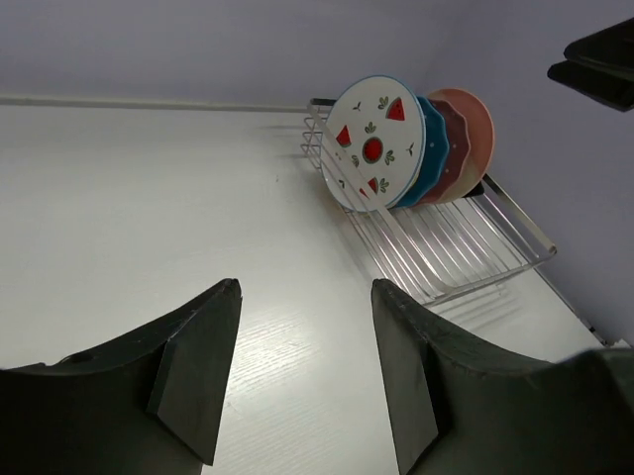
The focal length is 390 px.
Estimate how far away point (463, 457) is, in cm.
6.6
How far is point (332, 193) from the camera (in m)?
0.655
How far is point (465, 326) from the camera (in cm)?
60.0
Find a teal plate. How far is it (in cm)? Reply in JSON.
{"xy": [437, 145], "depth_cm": 59.5}
